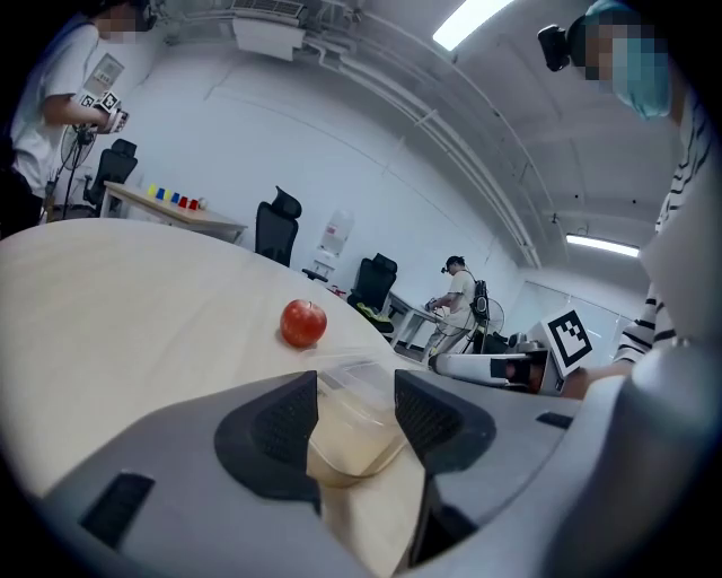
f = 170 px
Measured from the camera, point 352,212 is 1845 millimeters away.
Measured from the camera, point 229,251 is 594 millimeters away.
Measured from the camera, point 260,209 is 934 millimeters away.
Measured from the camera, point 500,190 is 1874 millimeters away.
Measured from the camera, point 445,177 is 2224 millimeters away.
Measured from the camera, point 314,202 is 1848 millimeters away.
